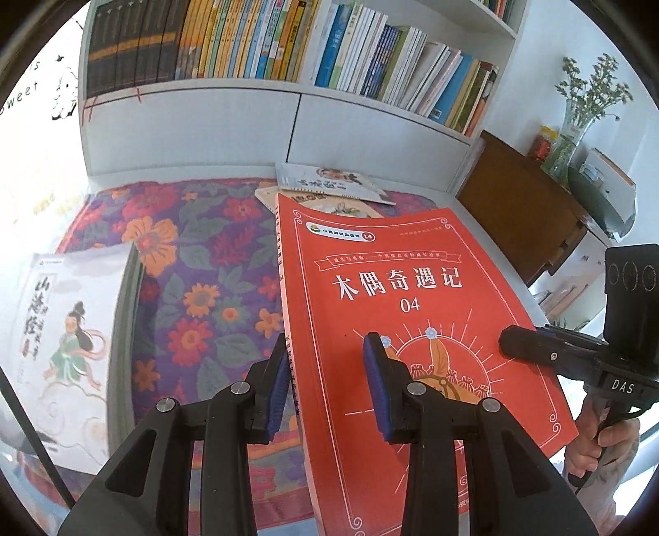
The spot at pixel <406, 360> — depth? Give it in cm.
Its depth is about 13.0cm.
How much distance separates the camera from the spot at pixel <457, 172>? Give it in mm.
Roughly 640mm from the viewpoint.
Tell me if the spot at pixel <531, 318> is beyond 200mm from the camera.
yes
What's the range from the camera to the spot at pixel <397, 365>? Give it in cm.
It's roughly 9.2cm from the lens.
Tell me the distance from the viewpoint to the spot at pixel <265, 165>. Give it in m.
I'd say 0.508m.
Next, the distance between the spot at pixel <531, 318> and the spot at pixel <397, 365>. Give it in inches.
It comes to 19.4in.
